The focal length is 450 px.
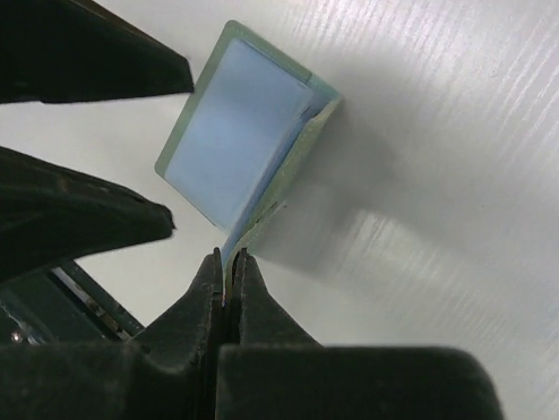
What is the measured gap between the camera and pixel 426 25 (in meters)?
0.198

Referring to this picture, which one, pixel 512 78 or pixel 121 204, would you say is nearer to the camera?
pixel 121 204

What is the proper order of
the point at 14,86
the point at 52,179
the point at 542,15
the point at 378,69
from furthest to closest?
the point at 378,69 > the point at 542,15 > the point at 14,86 > the point at 52,179

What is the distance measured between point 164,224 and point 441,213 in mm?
131

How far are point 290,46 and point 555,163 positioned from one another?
0.132 meters

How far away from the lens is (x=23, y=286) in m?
0.380

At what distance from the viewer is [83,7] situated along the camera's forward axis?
13.4 cm

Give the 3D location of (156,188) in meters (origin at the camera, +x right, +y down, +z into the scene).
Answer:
(-0.081, -0.014, 0.287)

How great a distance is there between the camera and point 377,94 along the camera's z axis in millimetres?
212

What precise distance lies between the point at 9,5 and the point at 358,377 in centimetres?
14.9

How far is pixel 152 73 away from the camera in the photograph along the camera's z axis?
156 millimetres

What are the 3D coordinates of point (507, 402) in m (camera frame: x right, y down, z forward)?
(0.101, 0.085, 0.203)

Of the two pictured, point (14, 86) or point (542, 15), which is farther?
point (542, 15)

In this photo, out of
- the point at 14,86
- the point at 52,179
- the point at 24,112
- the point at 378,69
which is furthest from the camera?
the point at 24,112

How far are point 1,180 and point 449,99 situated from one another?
0.576 ft

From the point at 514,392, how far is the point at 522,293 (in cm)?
4.5

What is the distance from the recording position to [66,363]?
0.032 meters

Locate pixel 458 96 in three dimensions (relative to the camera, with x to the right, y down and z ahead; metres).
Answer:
(0.077, -0.049, 0.196)

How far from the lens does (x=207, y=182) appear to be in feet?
0.862

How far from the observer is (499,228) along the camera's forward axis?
19.5 centimetres

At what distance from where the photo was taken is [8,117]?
14.05 inches

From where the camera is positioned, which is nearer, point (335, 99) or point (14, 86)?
point (14, 86)

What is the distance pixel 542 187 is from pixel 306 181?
0.105m
